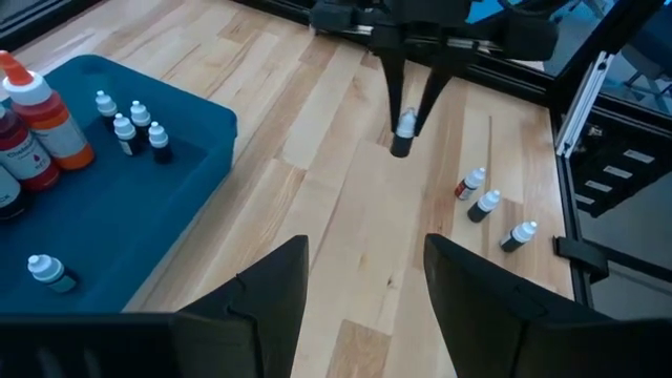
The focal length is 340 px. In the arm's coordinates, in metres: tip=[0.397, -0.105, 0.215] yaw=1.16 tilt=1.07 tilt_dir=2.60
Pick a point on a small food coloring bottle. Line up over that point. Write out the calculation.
Small food coloring bottle: at (404, 134)
Going straight down, the gripper lands: below the picture
Error right in the picture ≈ 0.072 m
Error up in the picture ≈ 0.183 m
Picture right, in the arm's axes = (cos(yaw), sin(yaw)) = (cos(1.16), sin(1.16)) = (0.399, 0.917)
Picture up, in the arm's axes = (-sin(yaw), cos(yaw)) = (-0.917, 0.399)
Move = error right · picture right + error up · picture up = 0.072 · (0.399, 0.917) + 0.183 · (-0.917, 0.399) = (-0.139, 0.139) m
New position = tip + move = (0.397, -0.105) + (-0.139, 0.139) = (0.258, 0.034) m
Length of the move = √((-0.139)² + 0.139²) = 0.197 m
Already lined up (within 0.02 m)? 0.197 ≥ 0.02, so no
